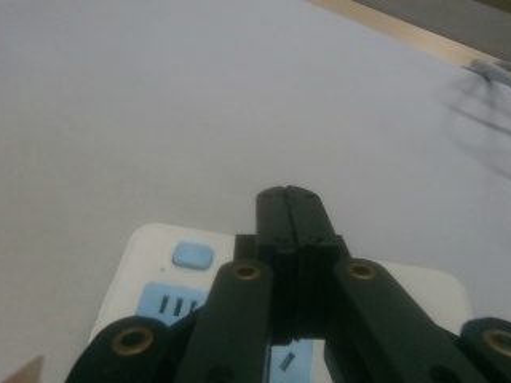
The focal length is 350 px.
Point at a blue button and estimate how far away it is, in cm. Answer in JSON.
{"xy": [194, 254], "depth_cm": 16.2}
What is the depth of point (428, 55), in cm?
36.0
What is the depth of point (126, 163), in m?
0.231
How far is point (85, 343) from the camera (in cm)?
16.3
